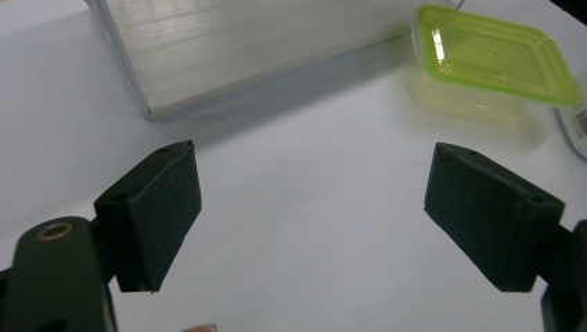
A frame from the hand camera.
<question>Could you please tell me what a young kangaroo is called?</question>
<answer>A joey.</answer>
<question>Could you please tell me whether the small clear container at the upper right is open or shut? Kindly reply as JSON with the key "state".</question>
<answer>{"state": "shut"}</answer>
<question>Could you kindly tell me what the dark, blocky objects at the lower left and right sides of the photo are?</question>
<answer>They are the jaws of the gripper.</answer>
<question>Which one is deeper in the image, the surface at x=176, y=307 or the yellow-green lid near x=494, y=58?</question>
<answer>The yellow-green lid near x=494, y=58</answer>
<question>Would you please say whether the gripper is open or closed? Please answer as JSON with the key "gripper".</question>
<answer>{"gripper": "open"}</answer>
